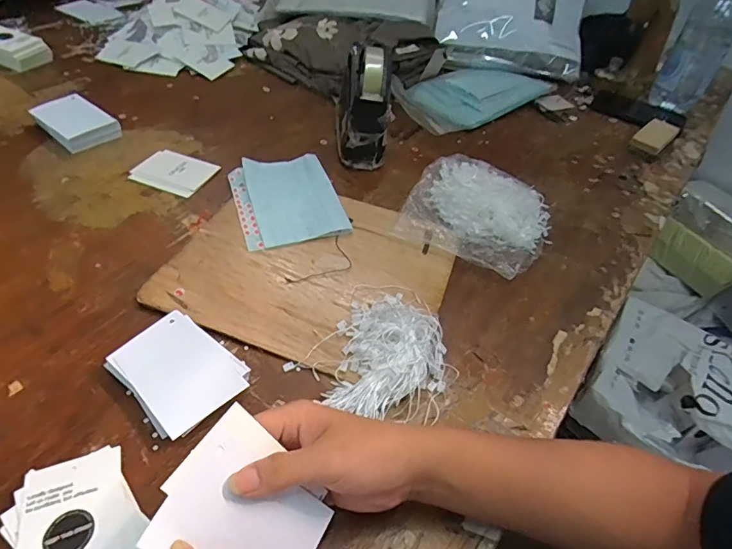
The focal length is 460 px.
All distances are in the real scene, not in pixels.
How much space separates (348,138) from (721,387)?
67.2cm

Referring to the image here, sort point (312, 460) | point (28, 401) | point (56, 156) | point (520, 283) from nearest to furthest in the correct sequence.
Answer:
point (312, 460), point (28, 401), point (520, 283), point (56, 156)

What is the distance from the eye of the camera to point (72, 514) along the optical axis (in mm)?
304

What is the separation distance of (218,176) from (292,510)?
44.6cm

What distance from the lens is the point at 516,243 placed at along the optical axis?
0.55 metres

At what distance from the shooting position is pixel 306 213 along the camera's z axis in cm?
55.9

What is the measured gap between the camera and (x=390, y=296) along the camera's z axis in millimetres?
474

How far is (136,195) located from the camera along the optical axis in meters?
0.57

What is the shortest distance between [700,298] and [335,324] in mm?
985

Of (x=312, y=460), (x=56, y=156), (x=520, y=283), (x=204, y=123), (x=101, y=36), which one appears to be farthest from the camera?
(x=101, y=36)

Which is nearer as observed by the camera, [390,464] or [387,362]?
[390,464]

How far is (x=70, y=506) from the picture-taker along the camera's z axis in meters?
0.31

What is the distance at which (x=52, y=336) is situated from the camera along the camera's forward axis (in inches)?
16.62

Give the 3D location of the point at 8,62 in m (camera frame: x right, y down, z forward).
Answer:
(-0.575, -0.340, 0.731)

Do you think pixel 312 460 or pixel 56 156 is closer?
pixel 312 460

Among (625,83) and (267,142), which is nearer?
(267,142)

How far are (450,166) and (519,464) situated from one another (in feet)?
1.35

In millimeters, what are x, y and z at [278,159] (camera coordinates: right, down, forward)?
(-123, -161, 637)

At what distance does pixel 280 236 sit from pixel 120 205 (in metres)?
0.20

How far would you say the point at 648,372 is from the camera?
0.77 metres

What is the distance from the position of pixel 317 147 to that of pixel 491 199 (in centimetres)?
26.6

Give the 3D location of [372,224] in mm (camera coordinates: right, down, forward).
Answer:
(8, -61, 555)

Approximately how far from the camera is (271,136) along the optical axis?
68.3 centimetres
